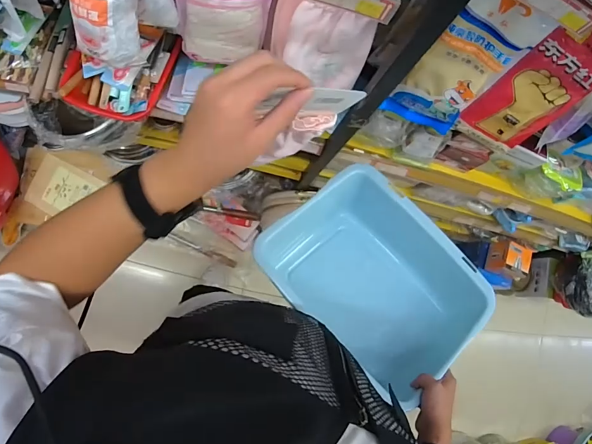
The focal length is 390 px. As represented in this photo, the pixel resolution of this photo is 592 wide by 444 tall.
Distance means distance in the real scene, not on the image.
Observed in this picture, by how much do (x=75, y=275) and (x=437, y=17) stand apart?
0.478m

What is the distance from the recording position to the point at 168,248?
1376 mm

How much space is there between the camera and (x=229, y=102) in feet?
0.921

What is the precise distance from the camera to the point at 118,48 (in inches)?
19.95

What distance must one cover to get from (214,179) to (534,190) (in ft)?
3.076

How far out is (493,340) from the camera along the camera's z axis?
1.650 m

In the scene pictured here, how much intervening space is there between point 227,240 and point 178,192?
0.992 metres

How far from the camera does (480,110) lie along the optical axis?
599 millimetres

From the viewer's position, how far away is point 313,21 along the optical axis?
51.2 cm

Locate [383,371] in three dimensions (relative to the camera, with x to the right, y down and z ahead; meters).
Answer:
(0.157, 0.261, 0.635)

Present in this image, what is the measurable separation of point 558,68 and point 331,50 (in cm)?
36.7

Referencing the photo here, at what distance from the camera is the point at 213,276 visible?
1398 mm

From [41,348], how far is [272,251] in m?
0.457

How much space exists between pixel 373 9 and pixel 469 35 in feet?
0.562

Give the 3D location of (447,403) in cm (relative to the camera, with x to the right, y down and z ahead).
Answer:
(23.4, 27.3, 51.2)

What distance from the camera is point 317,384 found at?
0.979ft

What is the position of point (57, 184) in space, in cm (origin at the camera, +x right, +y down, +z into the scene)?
(-79.2, -11.7, 111.8)

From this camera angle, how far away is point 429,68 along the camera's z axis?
1.743 feet
